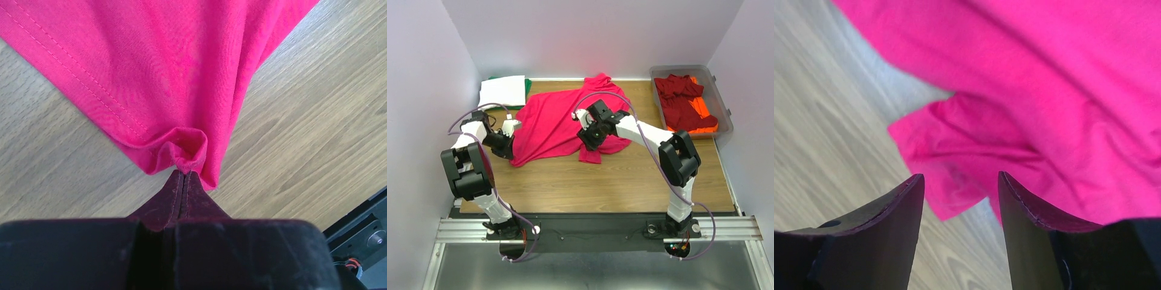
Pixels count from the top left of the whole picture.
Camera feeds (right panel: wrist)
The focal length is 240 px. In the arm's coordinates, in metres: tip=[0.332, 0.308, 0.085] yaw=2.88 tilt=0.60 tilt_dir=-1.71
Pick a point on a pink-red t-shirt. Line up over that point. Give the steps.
Pink-red t-shirt: at (961, 157)
Where the gripper would land: (966, 156)
Gap right in the image ≈ -0.004 m
Gap up in the image ≈ 0.000 m
Image right, in the arm's axes = (cos(yaw), sin(yaw)) = (cos(2.88), sin(2.88)) = (-0.966, 0.259)
Image up, in the arm's axes = (-sin(yaw), cos(yaw)) = (-0.259, -0.966)
Move = gap right * image right + gap up * image up = -0.004 * (-0.966, 0.259) + 0.000 * (-0.259, -0.966) = (0.004, -0.001) m
New position = tip + move = (0.332, 0.308) + (0.004, -0.001) = (0.336, 0.307) m
Length of the move = sqrt(0.004^2 + (-0.001)^2) = 0.004 m
Lined up before moving (within 0.02 m)? 0.004 < 0.02, so yes
